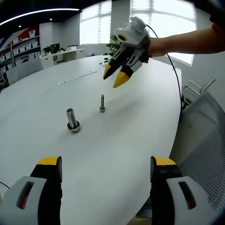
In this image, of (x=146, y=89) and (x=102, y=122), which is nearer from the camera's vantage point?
(x=102, y=122)

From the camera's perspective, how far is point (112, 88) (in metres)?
0.467

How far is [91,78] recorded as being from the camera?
550mm

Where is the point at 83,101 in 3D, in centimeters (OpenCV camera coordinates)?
(-11.1, -4.2, 36.4)

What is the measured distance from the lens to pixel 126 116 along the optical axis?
0.316m

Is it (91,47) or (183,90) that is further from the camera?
(91,47)

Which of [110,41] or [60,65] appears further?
[110,41]

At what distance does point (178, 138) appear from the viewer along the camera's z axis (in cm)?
27.3

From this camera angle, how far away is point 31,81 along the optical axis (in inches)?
20.90

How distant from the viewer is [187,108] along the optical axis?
0.367 meters

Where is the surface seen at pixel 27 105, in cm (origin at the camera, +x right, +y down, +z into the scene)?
(-37.9, -3.6, 32.1)

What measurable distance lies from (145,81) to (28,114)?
648mm

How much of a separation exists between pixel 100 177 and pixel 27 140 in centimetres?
23.3

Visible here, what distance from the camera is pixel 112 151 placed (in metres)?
0.220

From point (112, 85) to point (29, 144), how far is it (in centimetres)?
43.7

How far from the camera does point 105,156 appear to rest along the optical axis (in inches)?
8.19

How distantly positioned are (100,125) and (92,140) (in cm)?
5.5
